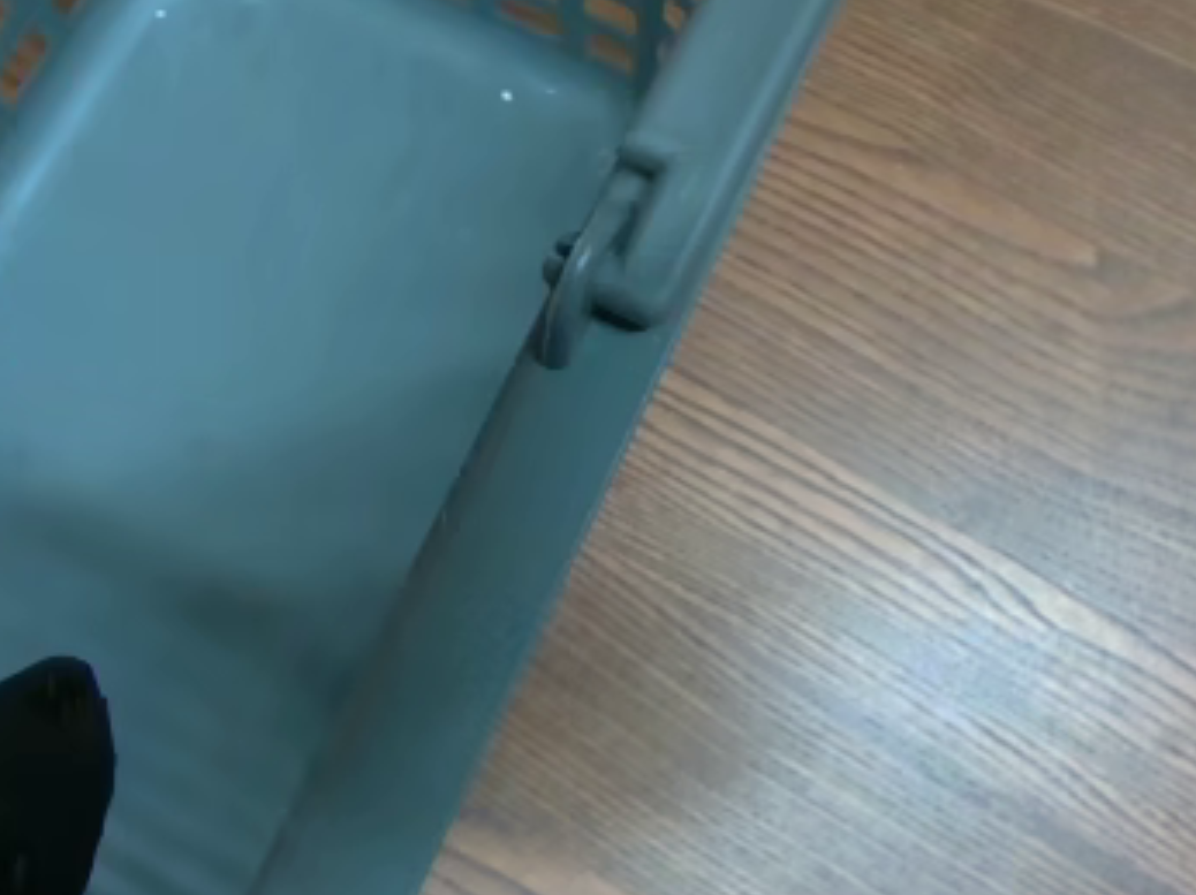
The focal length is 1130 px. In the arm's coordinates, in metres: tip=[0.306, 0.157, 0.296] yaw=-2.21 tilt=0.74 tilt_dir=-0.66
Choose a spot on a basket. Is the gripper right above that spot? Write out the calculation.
Basket: pixel (191, 50)
Where the gripper would land: (659, 670)
Gap right in the image ≈ -0.180 m
Gap up in the image ≈ 0.220 m
Image right, in the arm's axes = (cos(yaw), sin(yaw)) = (cos(-2.21), sin(-2.21)) = (-0.597, -0.803)
Image up, in the arm's axes = (-sin(yaw), cos(yaw)) = (0.803, -0.597)
Move = gap right × image right + gap up × image up = -0.180 × (-0.597, -0.803) + 0.220 × (0.803, -0.597) = (0.284, 0.013) m
Goal = tip + move = (0.306, 0.157) + (0.284, 0.013) = (0.590, 0.170) m
Length of the move = √(0.284² + 0.013²) = 0.284 m
Lined up (within 0.02 m)? 0.284 ≥ 0.02, so no
